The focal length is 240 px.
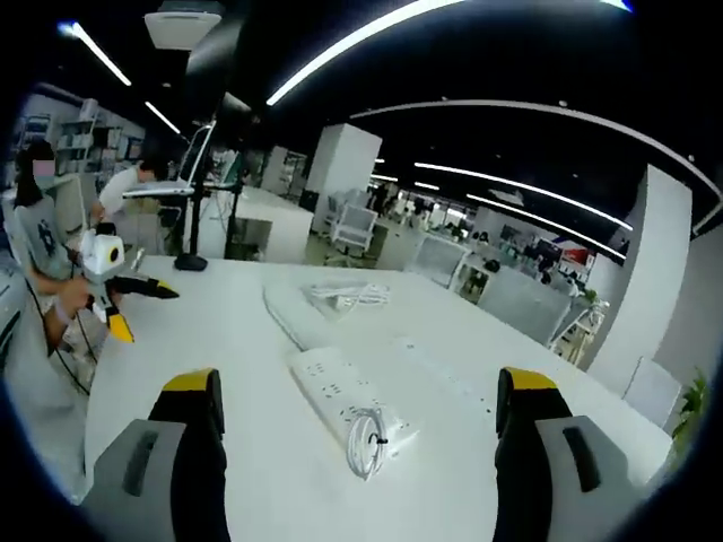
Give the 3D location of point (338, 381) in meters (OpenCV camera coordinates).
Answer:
(-0.032, 0.157, 0.307)

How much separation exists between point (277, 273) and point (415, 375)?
47.9 cm

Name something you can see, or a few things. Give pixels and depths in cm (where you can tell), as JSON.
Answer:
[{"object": "coiled white cable", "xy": [367, 435]}, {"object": "wide white power strip", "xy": [334, 390], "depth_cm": 29.0}, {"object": "monitor stand", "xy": [194, 223], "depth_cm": 79.0}, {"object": "white desk", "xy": [203, 340], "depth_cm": 31.6}, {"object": "white charger", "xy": [394, 430]}, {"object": "person", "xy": [42, 255]}]

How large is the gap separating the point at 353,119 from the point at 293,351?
4500mm

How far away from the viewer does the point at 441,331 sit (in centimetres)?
62.8

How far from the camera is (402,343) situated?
1.675 ft

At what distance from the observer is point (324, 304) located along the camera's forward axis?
579mm

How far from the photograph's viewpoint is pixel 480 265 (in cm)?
231.0

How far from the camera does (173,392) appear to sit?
0.220 feet

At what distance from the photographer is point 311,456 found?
0.669 ft

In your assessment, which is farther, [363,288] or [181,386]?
[363,288]

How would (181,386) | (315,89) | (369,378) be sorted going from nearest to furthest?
(181,386), (369,378), (315,89)

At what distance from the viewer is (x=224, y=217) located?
1.678m

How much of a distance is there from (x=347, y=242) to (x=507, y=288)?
2277 mm

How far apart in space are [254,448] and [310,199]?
4.229 m

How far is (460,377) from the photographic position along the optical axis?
0.431 meters

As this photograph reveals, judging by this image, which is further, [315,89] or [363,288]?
[315,89]

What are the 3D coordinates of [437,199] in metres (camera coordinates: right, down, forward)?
(1.552, -1.411, 4.502)
